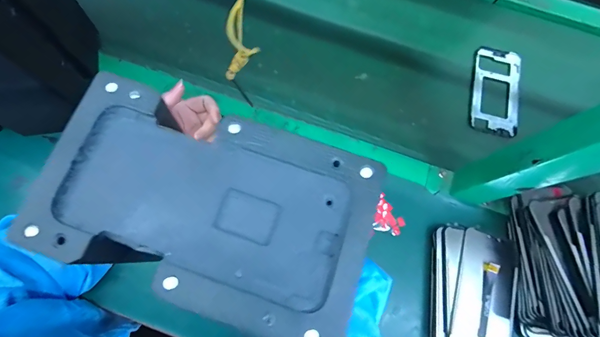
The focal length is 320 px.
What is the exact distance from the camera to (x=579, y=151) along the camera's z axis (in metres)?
0.311

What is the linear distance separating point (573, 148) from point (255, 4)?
48.6cm

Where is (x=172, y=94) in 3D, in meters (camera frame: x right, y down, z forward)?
(-0.155, -0.089, 0.374)

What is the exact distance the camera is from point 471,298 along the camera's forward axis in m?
0.440

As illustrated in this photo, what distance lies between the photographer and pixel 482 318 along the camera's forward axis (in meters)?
0.433

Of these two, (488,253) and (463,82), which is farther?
(463,82)

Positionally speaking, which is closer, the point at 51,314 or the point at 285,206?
the point at 285,206

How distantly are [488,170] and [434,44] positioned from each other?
1.187 feet

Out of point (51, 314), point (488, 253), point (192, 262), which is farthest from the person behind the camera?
point (488, 253)

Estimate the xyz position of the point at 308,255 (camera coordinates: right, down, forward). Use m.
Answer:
(0.004, 0.049, 0.183)

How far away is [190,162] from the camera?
0.627 feet

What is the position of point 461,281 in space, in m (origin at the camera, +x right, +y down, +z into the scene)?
(0.209, 0.148, 0.447)

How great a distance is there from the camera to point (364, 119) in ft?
1.768

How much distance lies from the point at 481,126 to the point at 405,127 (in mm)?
124

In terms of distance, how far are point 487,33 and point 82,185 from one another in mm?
743

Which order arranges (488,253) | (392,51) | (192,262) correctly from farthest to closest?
1. (392,51)
2. (488,253)
3. (192,262)

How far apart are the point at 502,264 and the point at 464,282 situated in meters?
0.058

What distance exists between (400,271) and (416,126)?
232 millimetres

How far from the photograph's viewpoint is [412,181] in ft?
1.676

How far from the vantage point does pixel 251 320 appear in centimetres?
16.9

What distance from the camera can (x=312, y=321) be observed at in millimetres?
169

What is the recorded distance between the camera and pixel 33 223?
0.163 metres

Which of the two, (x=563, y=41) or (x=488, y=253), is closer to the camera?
(x=488, y=253)
